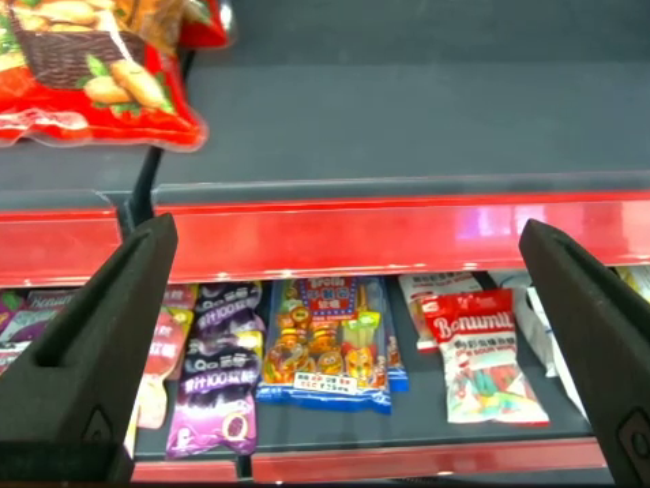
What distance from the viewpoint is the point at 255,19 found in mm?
368

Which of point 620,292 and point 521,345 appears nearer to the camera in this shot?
point 620,292

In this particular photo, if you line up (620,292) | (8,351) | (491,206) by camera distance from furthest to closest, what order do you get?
(8,351), (491,206), (620,292)

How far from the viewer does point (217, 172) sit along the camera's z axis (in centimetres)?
23.4

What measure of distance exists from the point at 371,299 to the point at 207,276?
0.32 metres

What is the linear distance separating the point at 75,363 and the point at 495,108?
269mm

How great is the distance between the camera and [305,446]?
455mm

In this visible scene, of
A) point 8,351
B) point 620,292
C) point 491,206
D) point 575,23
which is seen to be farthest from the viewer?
point 8,351

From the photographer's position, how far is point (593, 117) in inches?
10.52

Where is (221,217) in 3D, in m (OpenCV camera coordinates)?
(-0.054, -0.014, 0.232)

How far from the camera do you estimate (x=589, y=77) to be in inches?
11.73

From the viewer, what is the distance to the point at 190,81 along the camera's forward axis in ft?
0.99

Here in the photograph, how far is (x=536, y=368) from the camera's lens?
51.7 centimetres

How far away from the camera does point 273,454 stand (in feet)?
1.49

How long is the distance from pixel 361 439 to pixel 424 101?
1.130 feet

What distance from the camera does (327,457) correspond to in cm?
45.6

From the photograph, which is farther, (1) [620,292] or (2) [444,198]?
(2) [444,198]

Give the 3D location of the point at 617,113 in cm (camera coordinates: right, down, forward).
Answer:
(17.6, -7.8, 27.0)

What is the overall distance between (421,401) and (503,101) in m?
0.34

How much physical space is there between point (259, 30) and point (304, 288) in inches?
11.71

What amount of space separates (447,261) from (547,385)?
35.1cm

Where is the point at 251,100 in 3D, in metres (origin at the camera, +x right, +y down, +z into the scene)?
(-0.047, -0.091, 0.283)
